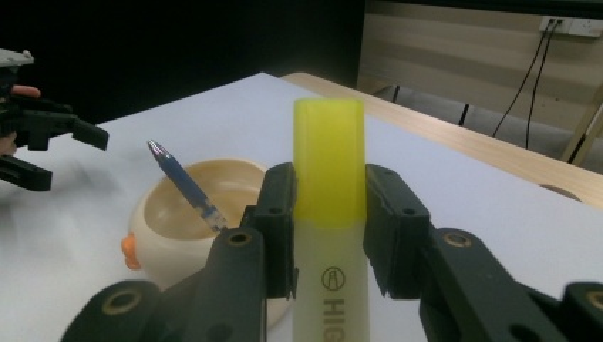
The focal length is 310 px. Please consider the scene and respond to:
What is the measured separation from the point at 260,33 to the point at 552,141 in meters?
1.447

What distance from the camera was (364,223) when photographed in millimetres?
95

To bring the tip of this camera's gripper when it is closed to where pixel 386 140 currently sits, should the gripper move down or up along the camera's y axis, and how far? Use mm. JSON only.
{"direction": "up", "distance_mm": 47}

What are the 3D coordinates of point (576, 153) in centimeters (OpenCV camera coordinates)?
(107.8, -6.8, 119.9)

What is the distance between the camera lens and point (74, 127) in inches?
13.68

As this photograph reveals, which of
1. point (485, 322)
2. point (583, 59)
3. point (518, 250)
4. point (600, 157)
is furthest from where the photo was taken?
point (600, 157)

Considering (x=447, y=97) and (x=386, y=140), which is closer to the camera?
(x=386, y=140)

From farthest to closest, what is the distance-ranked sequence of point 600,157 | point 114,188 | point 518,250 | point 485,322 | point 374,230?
point 600,157
point 114,188
point 518,250
point 374,230
point 485,322

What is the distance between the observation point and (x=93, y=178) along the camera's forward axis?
1.281ft

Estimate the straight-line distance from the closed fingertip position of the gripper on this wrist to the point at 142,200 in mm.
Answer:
137

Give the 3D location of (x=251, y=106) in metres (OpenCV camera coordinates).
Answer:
(-0.086, -0.111, 0.535)

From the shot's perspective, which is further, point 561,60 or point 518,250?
point 561,60

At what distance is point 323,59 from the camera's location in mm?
1210

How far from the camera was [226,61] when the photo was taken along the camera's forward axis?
92.7 cm

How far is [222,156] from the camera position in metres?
0.411

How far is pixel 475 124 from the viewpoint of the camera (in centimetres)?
175.5

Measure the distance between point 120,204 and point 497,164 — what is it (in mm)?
460

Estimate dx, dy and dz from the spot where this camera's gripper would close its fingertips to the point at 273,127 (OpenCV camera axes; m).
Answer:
(-0.050, -0.071, 0.352)

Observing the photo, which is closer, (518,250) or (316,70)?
(518,250)

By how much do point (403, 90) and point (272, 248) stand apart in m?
2.297

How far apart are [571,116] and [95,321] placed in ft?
5.030

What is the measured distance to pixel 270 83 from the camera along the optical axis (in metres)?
0.616

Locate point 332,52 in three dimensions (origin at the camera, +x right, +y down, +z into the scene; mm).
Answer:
(123, -470, 1227)

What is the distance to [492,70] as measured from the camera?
1.261 metres

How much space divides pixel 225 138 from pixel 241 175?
0.233 m

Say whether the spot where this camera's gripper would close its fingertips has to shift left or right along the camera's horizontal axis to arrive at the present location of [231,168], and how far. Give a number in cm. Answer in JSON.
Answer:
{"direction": "left", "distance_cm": 6.1}

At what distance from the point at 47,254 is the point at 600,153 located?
1.786 meters
